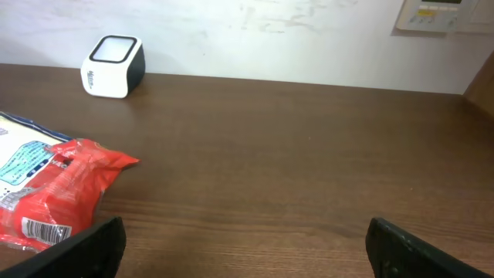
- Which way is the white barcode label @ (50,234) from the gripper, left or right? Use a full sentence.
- Relative to the gripper, the white barcode label @ (50,234) is on the left.
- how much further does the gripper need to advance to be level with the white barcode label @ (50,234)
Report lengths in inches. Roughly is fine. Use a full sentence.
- Measured along the approach axis, the fingertips are short of the white barcode label @ (50,234) by 4 inches.
